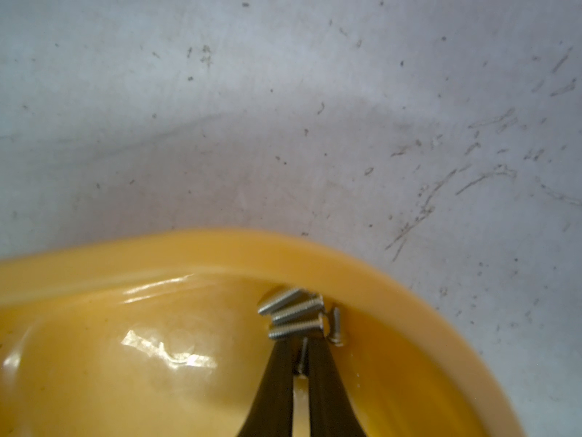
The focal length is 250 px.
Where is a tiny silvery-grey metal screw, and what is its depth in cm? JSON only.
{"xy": [289, 313], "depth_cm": 9.7}
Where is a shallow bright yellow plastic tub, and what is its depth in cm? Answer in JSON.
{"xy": [112, 339], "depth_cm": 9.6}
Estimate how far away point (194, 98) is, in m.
0.09
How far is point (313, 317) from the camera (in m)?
0.10
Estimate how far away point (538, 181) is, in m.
0.10
